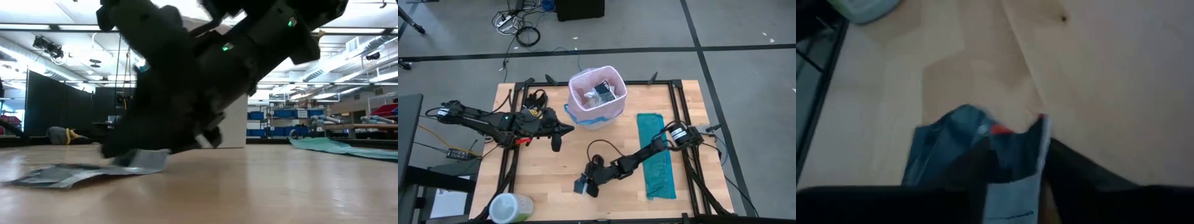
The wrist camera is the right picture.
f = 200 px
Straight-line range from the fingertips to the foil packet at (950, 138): four centimetres.
